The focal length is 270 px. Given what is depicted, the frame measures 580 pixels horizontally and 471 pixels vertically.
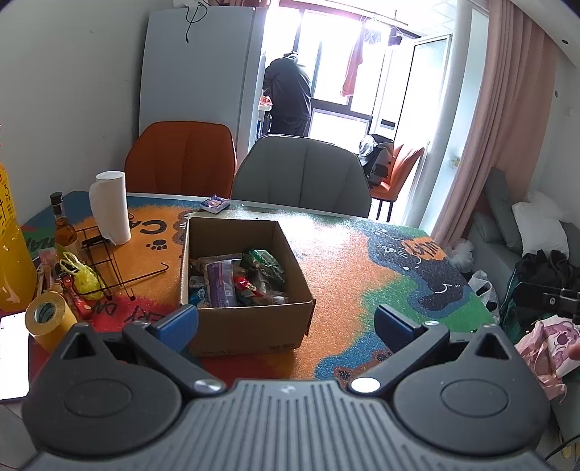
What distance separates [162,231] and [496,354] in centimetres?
60.9

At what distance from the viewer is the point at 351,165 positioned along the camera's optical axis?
2.997 feet

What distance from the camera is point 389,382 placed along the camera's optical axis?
0.061 meters

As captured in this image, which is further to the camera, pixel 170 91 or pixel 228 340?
pixel 170 91

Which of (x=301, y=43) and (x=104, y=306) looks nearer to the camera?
(x=104, y=306)

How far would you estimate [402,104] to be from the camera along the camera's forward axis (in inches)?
92.24

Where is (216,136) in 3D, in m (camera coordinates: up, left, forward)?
(0.424, 0.284, 0.995)

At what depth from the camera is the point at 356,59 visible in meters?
2.245

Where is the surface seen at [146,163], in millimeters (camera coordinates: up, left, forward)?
(321, 568, 949)

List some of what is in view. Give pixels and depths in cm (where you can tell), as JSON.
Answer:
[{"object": "colourful table mat", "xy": [344, 260], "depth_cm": 58.4}, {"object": "paper towel roll", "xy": [110, 206], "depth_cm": 43.6}, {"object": "dark bottle", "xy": [63, 226], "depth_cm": 36.8}, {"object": "phone", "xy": [13, 357]}, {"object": "person", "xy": [288, 94], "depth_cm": 222.2}, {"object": "wire rack", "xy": [109, 260]}]

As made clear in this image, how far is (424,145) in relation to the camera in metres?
1.922

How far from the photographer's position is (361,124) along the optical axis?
126.57 inches

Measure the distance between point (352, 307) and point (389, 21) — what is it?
3565mm

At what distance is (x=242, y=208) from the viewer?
71.8 cm

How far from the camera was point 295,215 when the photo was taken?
2.419ft

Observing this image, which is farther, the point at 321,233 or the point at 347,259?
the point at 321,233

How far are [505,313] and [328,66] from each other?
3.217 m

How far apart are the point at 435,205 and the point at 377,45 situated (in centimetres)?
189.0
